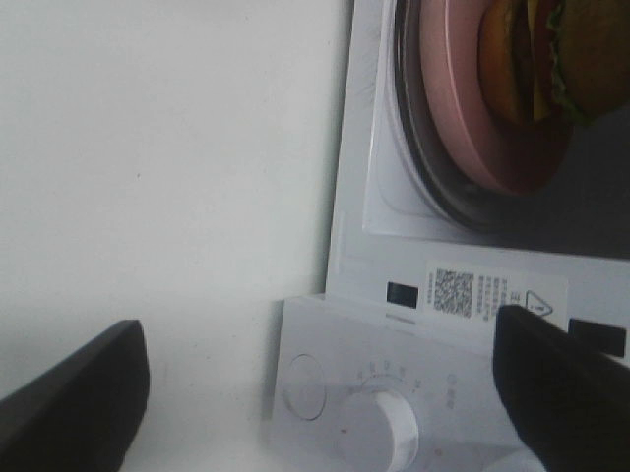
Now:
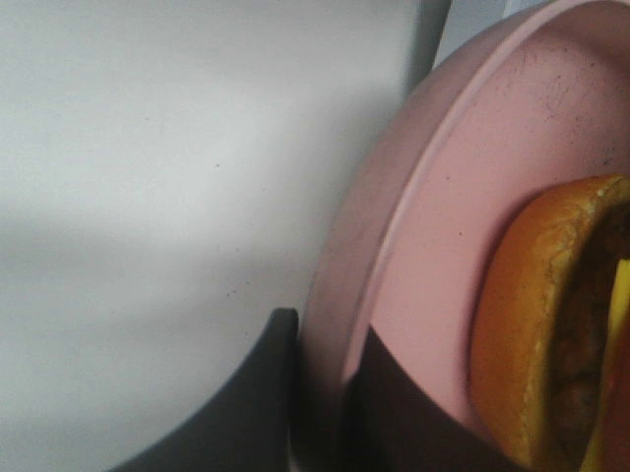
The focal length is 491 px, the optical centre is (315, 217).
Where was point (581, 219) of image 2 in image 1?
out of view
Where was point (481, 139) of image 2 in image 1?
out of view
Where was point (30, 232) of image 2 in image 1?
[178, 41]
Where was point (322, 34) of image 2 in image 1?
out of view
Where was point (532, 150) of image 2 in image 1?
out of view
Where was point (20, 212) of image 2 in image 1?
[173, 29]
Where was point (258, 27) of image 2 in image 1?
out of view
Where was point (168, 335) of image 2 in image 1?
[250, 115]
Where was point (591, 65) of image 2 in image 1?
out of view
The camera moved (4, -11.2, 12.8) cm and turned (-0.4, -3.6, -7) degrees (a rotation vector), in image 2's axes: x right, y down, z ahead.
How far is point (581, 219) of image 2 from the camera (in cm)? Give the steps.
In image 1: out of view, so can't triangulate
Depth by eye ~ 13.4 cm
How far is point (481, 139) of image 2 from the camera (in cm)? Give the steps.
In image 1: out of view, so can't triangulate
Depth by eye ~ 13.4 cm
